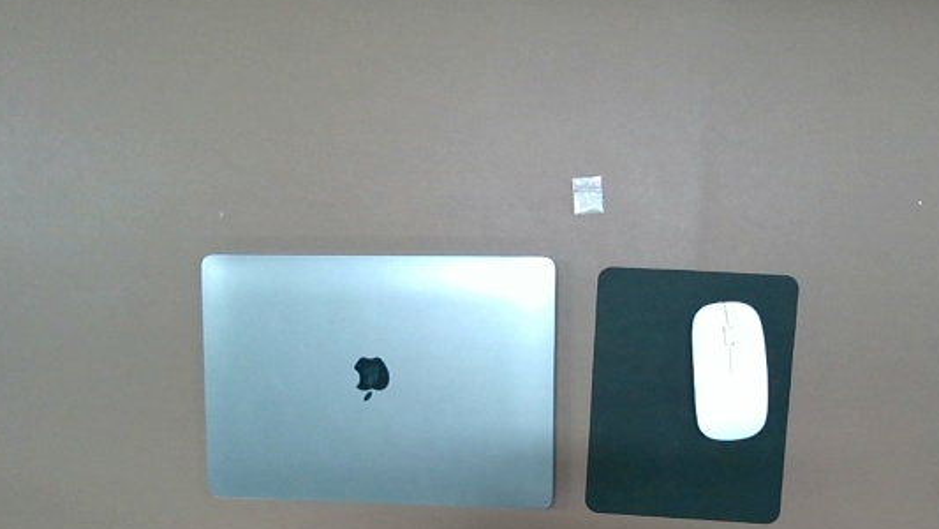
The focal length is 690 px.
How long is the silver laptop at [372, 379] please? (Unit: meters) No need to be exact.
close to 0.30 m
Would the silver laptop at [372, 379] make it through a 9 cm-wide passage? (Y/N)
N
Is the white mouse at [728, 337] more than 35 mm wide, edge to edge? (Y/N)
Y
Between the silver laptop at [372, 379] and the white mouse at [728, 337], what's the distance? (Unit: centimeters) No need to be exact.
My estimate is 30 cm.
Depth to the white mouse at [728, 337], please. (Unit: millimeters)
About 540 mm.
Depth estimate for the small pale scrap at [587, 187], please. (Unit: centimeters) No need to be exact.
About 56 cm.
